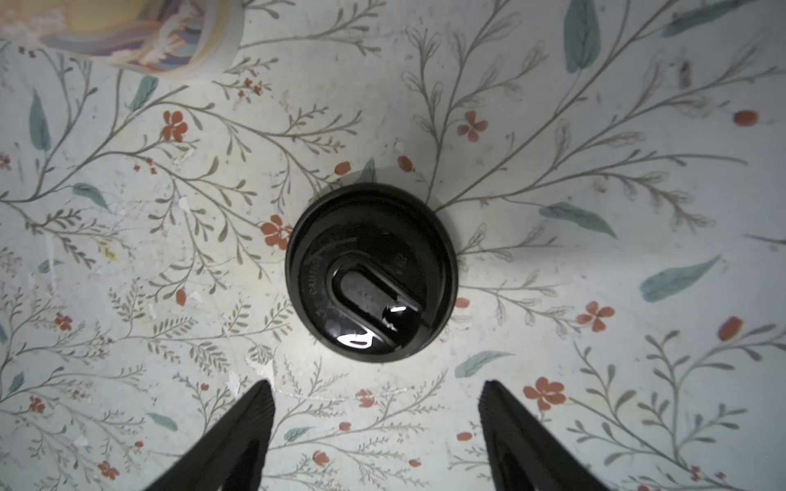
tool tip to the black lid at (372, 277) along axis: 45mm
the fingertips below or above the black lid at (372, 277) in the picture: below
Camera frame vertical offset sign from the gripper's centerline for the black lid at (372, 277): up
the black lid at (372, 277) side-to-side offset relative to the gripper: left 5mm
